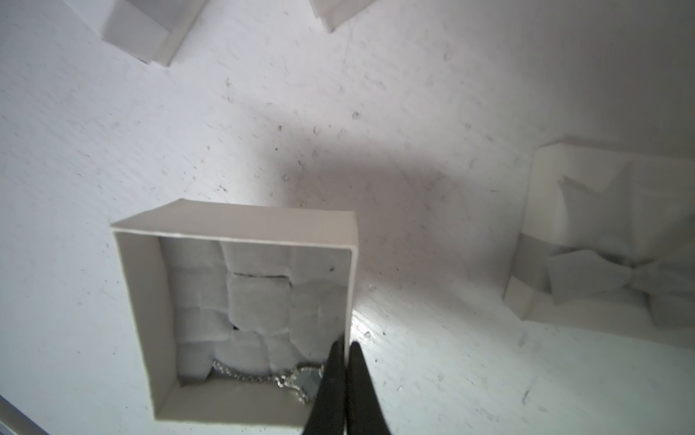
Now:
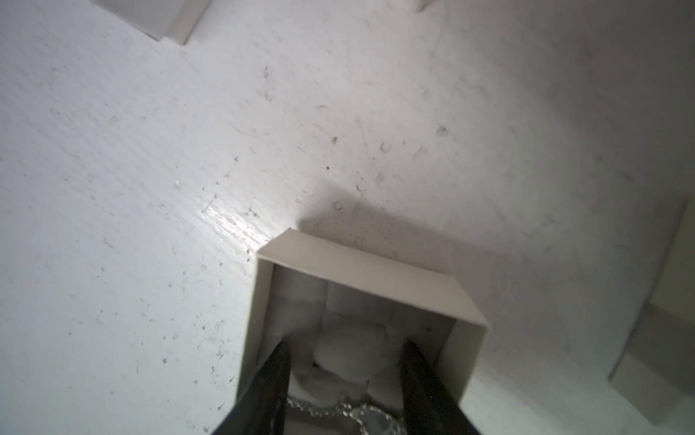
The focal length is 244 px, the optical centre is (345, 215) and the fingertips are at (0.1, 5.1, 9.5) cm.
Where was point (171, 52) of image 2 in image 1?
[158, 72]
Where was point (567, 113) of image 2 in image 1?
[441, 95]
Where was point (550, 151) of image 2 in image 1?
[433, 124]
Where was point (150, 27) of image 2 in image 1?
[142, 54]
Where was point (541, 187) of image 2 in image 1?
[431, 151]
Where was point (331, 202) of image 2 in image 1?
[281, 175]
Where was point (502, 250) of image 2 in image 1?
[410, 202]
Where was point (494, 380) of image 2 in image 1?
[418, 310]
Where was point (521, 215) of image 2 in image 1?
[420, 174]
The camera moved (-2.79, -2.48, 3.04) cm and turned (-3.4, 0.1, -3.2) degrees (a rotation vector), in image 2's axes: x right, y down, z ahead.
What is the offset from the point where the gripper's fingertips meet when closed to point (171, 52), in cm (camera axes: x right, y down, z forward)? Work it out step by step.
In image 1: (158, 72)
Lens distortion: small
Without the rotation = (158, 72) rotated by (3.4, -0.1, 3.2) degrees = (159, 41)
Shift in x = 159 − 171 = -12 px
Pixels from centre = 159 − 345 = -186 px
Depth = (focal length × move right − pixels from centre × move ahead) ÷ shift = (244 × (-2.79) − (-186) × 3.04) ÷ (-12) = (-680.76 − (-565.44)) ÷ (-12) = -115.32 ÷ (-12) = 9.6 cm
Right of the camera ≈ -6.9 cm
Down from the camera ≈ -6.0 cm
From the fingertips = (right, down, depth) − fingertips = (-6.9, -6.0, 9.6) − (0.1, 5.1, 9.5) = (-7.0, -11.1, 0.1) cm
Between the fingers? no
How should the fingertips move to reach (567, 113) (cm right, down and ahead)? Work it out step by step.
In image 1: (441, 95)
Lens distortion: small
Without the rotation = (441, 95) rotated by (3.4, -0.1, 3.2) degrees = (451, 82)
Shift in x = 451 − 567 = -116 px
Pixels from centre = 451 − 345 = 106 px
Depth = (focal length × move right − pixels from centre × move ahead) ÷ shift = (244 × (-2.79) − 106 × 3.04) ÷ (-116) = (-680.76 − 322.24) ÷ (-116) = -1003 ÷ (-116) = 8.6 cm
Right of the camera ≈ 7.9 cm
Down from the camera ≈ -3.4 cm
From the fingertips = (right, down, depth) − fingertips = (7.9, -3.4, 8.6) − (0.1, 5.1, 9.5) = (7.8, -8.5, -0.9) cm
Between the fingers? no
